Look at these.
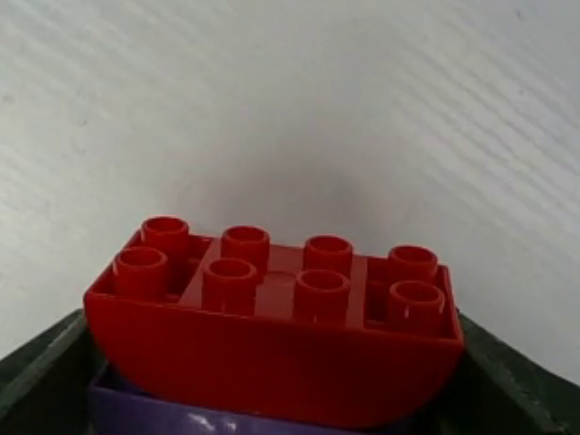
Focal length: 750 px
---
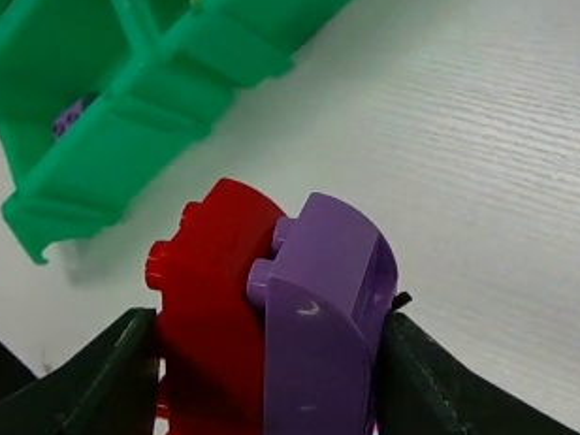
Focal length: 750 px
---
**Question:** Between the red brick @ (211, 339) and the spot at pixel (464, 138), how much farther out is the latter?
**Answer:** ~22.3 cm

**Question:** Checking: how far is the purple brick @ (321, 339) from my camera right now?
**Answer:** ~12.6 cm

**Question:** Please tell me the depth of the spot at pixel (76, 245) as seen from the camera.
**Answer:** ~50.5 cm

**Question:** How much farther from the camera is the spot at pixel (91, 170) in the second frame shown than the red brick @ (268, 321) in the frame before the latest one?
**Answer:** 31.9 cm

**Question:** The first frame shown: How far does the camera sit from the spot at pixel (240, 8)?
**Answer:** ~16.1 cm

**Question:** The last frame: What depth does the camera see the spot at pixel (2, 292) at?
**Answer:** ~54.4 cm

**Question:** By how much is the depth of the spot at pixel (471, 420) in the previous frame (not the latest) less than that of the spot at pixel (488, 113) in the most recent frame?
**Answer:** 24.2 cm

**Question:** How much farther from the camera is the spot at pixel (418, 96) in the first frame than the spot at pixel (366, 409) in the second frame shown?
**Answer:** 3.6 cm

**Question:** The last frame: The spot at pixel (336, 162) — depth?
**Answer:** ~39.5 cm

